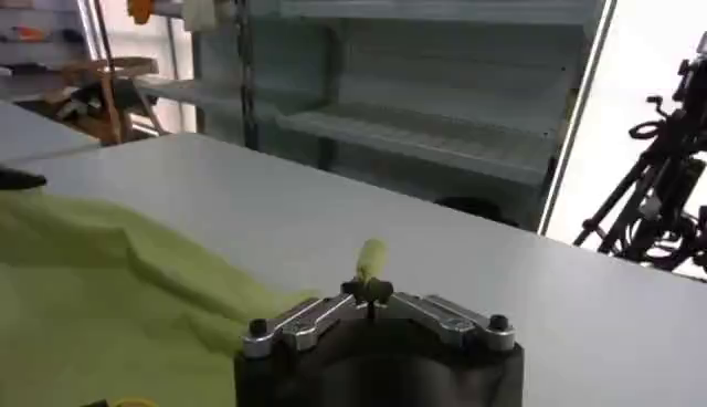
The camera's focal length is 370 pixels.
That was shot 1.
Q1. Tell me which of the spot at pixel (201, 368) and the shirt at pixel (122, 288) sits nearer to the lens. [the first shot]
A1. The spot at pixel (201, 368)

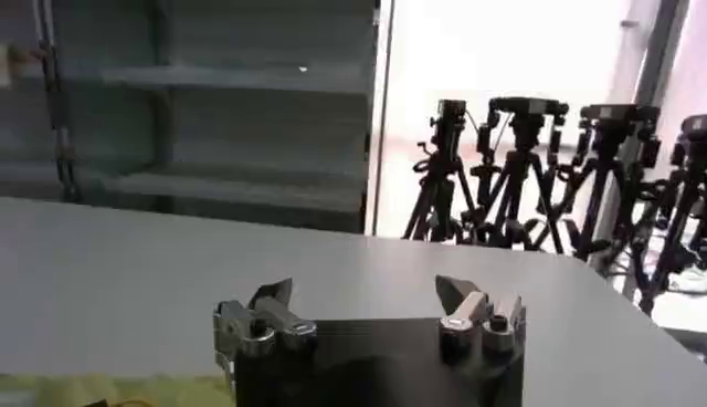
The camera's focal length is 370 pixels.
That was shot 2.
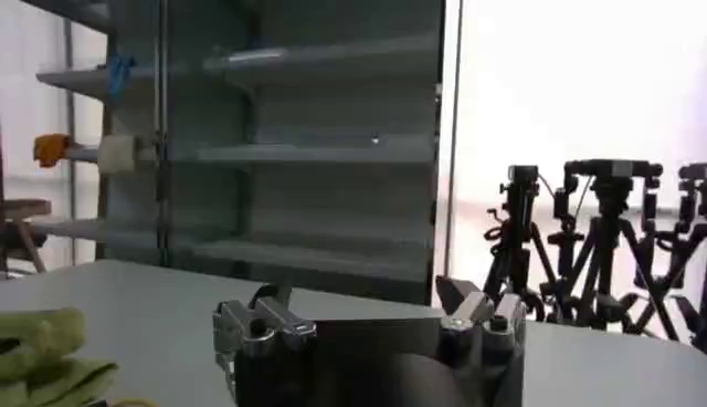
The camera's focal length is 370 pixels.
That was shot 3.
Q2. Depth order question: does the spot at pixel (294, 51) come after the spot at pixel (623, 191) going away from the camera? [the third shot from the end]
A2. Yes

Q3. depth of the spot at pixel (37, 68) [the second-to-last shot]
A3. 124.3 cm

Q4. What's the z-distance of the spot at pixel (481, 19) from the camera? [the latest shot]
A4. 147.9 cm

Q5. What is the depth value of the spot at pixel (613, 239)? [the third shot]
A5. 109.4 cm

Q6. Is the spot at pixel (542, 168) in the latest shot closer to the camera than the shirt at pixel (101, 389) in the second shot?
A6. No

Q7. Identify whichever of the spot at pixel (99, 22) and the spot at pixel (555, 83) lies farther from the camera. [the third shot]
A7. The spot at pixel (99, 22)

